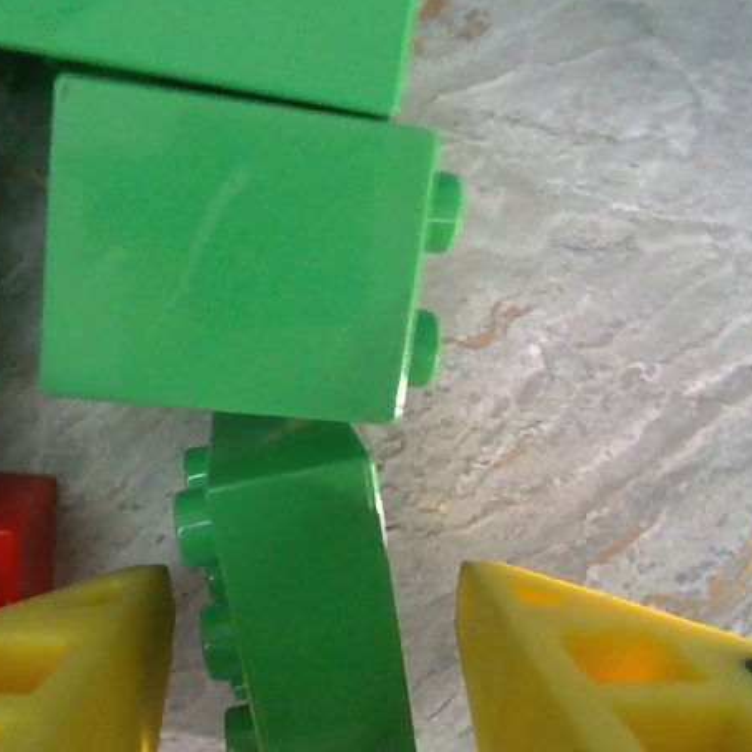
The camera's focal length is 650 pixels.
the green brick at [237, 242] physical width ... 38 millimeters
depth reading for the green brick at [237, 242] ... 66 millimeters
